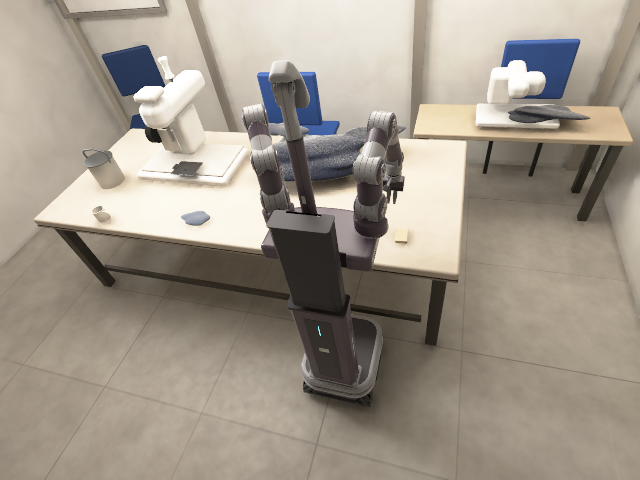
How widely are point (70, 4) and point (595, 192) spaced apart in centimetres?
449.9

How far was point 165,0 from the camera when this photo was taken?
3207 millimetres

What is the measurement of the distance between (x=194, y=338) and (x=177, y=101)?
1.526m

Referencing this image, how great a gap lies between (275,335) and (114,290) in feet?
4.580

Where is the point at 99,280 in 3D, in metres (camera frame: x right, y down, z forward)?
(-1.695, 0.311, 3.004)

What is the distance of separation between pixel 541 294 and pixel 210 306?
2.223m

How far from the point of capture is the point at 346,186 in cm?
231.3

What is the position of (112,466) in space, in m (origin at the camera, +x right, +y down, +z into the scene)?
(-1.129, 1.232, 2.126)

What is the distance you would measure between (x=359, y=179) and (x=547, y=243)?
82.90 inches

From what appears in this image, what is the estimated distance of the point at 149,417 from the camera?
2.287m

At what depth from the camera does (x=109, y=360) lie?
8.498 feet

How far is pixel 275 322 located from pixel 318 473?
94.8cm

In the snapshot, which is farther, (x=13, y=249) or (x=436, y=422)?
(x=13, y=249)

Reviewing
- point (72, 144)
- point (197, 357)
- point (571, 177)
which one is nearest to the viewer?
point (197, 357)

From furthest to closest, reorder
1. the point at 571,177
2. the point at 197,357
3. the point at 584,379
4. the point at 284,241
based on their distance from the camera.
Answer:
the point at 571,177
the point at 197,357
the point at 584,379
the point at 284,241

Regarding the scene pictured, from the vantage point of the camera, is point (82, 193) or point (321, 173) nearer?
point (321, 173)

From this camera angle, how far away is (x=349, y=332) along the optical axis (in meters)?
1.667

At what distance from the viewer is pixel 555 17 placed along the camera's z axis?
8.435 ft

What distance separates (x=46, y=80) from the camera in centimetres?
358.0

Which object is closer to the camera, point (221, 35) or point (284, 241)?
point (284, 241)

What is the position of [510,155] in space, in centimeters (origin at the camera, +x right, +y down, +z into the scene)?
(163.9, -72.7, 336.2)

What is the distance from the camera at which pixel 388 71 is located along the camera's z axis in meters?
3.127

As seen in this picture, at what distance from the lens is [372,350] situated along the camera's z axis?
212.5 centimetres
